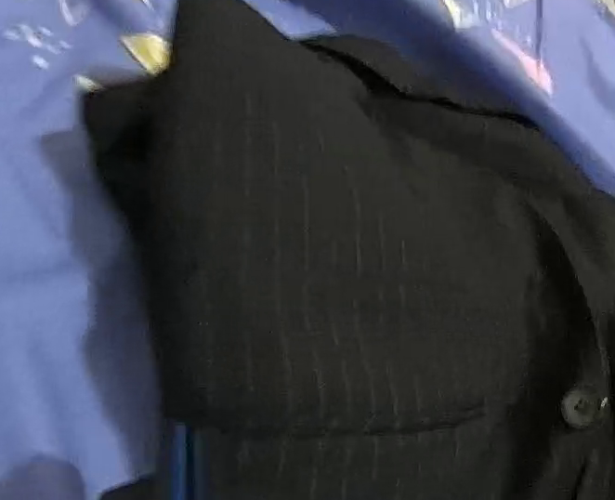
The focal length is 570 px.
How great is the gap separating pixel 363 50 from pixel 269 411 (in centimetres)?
27.0

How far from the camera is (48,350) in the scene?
0.580 feet

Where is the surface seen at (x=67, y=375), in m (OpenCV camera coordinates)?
(-0.079, 0.042, 0.175)

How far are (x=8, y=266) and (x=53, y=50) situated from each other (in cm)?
13.7

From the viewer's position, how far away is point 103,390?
7.10 inches

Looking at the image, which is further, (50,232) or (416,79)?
(416,79)

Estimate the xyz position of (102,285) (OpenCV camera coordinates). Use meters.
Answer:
(-0.077, 0.013, 0.205)

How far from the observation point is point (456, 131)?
0.38 metres

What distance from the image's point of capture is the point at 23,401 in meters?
0.16

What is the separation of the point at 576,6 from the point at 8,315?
25.17 inches

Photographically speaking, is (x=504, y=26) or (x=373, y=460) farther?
(x=504, y=26)

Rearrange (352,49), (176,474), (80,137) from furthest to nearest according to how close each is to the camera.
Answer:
(352,49) → (80,137) → (176,474)

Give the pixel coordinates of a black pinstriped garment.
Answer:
(372,297)

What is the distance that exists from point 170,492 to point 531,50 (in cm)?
54.5

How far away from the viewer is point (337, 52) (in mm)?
345

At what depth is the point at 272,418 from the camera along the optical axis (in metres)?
0.16

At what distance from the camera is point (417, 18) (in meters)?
0.43

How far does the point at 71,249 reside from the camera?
20.8 cm
